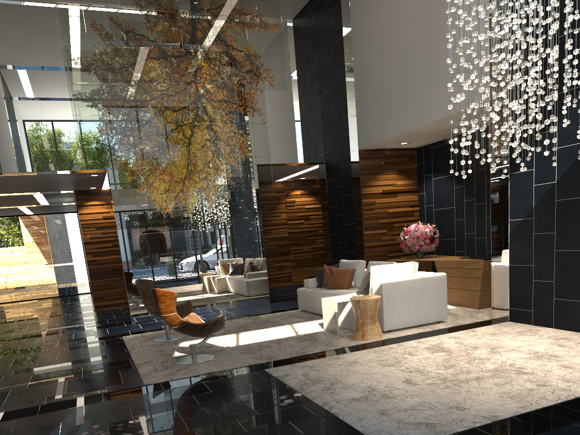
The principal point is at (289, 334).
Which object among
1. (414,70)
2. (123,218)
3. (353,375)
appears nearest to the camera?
(353,375)

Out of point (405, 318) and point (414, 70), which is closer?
point (405, 318)

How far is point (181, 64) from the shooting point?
317 inches

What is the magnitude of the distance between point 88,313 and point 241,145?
5.58 metres

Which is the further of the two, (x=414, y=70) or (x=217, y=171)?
(x=217, y=171)

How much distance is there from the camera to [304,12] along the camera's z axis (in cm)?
962

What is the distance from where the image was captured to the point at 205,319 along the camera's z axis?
29.5 ft

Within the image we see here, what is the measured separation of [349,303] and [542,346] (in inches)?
95.3

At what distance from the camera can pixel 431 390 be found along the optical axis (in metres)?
4.03

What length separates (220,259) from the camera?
9718 millimetres

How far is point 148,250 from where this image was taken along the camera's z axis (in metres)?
9.16

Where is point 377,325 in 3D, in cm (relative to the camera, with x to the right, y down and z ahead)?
(109, -12, 608)

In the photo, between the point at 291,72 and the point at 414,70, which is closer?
the point at 414,70

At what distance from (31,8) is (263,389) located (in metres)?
7.78

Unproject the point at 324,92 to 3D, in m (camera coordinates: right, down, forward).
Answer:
(0.69, -4.89, 9.84)

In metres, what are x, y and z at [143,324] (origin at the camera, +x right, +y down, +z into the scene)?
(-2.70, -0.18, 8.98)

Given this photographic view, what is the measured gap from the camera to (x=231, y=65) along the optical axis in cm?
836

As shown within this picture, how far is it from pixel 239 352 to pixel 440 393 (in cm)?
282

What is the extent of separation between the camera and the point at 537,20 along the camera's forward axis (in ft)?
12.4

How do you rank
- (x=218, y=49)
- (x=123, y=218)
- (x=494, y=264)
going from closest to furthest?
(x=494, y=264)
(x=218, y=49)
(x=123, y=218)

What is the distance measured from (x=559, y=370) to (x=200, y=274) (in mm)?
6918

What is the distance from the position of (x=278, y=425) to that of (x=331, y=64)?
8312 mm

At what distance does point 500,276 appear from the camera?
6.39 m
